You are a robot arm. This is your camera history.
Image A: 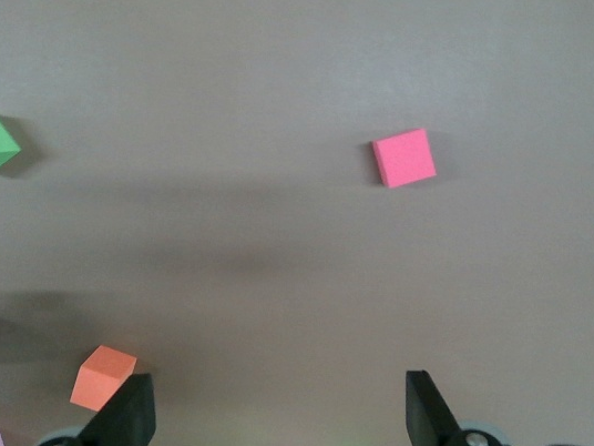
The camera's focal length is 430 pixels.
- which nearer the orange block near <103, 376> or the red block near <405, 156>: The red block.
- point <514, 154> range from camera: 56.5 cm.
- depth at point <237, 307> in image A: 64.1 cm.
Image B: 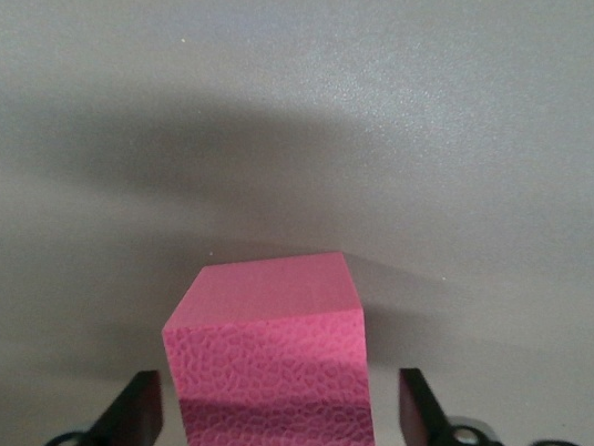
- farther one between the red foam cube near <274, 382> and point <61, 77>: Point <61, 77>.
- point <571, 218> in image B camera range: 17.4 cm.
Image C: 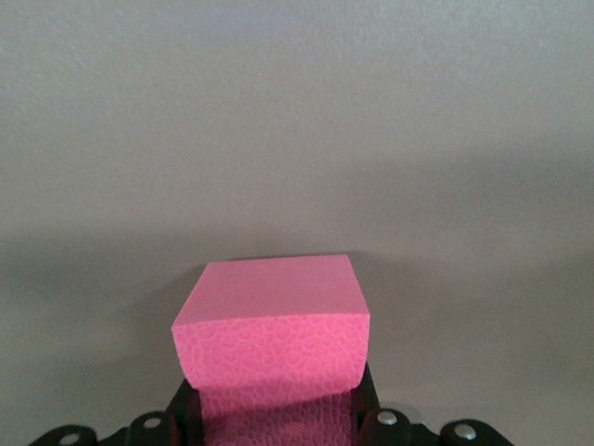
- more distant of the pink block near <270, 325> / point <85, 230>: Point <85, 230>.
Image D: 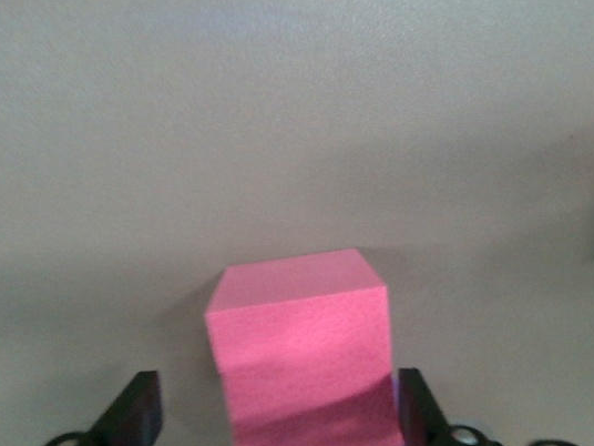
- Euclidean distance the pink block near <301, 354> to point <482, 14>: 15.9 cm.
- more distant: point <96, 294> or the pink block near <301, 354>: Point <96, 294>.
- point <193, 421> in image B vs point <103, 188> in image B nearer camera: Point <193, 421> in image B.
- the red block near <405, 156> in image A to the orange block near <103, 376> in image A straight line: 51.0 cm.
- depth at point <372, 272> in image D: 15.8 cm.
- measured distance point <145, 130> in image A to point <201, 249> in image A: 18.1 cm.
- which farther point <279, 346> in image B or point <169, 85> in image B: Point <169, 85> in image B.
